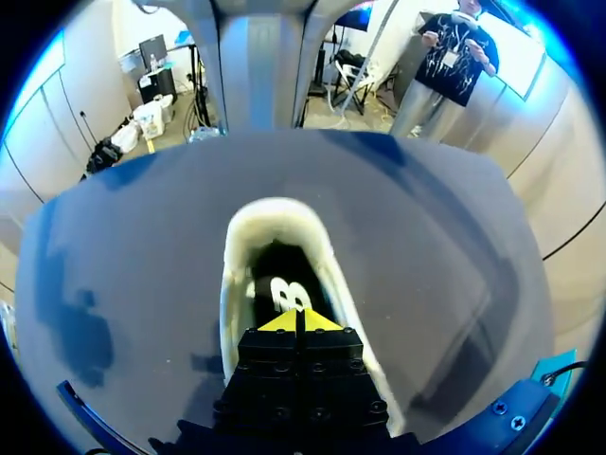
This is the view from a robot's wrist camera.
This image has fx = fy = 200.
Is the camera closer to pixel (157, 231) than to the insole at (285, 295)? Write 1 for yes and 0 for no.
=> 0
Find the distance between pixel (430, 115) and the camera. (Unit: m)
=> Looks like 1.000 metres.
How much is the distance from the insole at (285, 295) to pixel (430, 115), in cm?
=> ~152.5 centimetres
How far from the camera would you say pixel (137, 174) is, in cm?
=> It's about 23.0 centimetres away.
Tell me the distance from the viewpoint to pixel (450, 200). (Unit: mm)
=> It's 274 millimetres away.
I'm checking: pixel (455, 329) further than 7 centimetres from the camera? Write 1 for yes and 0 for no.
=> 1
